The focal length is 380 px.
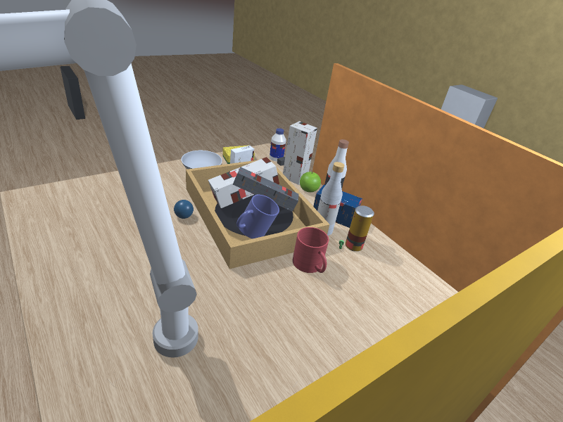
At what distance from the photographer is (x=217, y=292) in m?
0.92

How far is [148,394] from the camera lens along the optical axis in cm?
70.0

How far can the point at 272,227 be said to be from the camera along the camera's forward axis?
113.6 cm

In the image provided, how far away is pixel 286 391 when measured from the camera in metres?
0.74

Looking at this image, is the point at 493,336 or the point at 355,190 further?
the point at 355,190

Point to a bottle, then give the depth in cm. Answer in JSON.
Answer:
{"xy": [277, 145], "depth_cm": 145.8}

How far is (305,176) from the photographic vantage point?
1306mm

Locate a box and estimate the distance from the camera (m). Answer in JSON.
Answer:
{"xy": [234, 193], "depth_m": 1.150}

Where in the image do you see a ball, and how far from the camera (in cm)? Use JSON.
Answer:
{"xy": [183, 209], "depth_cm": 109.7}

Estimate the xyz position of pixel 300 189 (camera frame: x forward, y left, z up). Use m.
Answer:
(1.351, -0.069, 0.077)

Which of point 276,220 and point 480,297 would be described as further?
point 276,220

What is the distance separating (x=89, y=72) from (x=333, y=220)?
31.97 inches

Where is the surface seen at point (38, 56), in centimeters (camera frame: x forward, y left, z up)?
(39.8, 25.6, 16.3)

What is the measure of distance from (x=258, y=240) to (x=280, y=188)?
0.713 ft

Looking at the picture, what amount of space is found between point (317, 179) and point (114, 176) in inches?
26.94

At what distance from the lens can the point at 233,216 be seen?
1160 mm

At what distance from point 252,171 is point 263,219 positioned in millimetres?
215

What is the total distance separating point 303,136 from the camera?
1271 millimetres

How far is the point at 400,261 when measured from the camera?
110.1 cm

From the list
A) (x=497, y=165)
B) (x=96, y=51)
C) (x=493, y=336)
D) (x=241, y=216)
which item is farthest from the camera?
(x=497, y=165)

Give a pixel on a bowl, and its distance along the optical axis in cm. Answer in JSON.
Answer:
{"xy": [200, 159], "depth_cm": 141.2}
